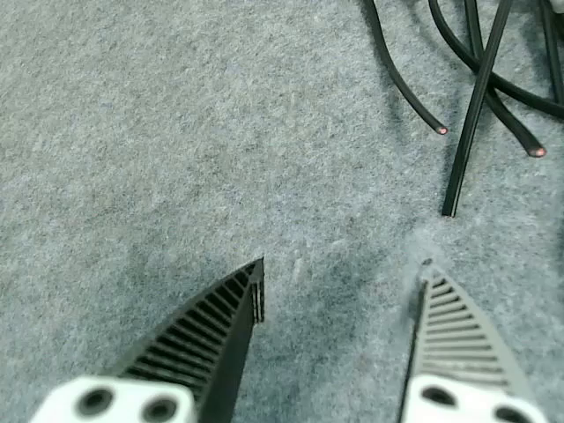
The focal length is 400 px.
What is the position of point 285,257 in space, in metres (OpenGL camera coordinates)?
(0.002, -0.021, -0.177)

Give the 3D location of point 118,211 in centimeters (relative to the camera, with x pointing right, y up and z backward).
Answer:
(-9.1, 0.0, -22.3)

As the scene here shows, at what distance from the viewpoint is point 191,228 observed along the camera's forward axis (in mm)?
201

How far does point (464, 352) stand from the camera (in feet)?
0.288

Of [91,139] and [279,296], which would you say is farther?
[91,139]

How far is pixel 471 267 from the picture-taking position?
0.494ft

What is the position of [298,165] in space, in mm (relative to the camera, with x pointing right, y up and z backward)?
(8, 23, -194)

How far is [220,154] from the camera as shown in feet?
0.699

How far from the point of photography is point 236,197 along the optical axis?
0.199 m

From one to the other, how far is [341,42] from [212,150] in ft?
0.295

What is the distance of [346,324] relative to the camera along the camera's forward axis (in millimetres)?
158

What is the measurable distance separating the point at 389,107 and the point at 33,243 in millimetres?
215

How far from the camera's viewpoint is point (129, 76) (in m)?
0.265

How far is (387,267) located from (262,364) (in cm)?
6.5

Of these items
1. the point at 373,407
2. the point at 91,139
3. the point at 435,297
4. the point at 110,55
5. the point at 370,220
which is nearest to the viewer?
the point at 435,297

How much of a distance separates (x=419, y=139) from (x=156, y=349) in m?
0.140

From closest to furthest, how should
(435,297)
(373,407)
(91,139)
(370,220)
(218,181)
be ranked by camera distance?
1. (435,297)
2. (373,407)
3. (370,220)
4. (218,181)
5. (91,139)

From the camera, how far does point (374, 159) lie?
7.13 inches

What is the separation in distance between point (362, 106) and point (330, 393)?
0.129 m

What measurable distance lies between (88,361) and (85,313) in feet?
0.081

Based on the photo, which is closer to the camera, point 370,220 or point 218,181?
point 370,220

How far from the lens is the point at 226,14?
256 millimetres

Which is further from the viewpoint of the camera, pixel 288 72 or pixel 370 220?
pixel 288 72
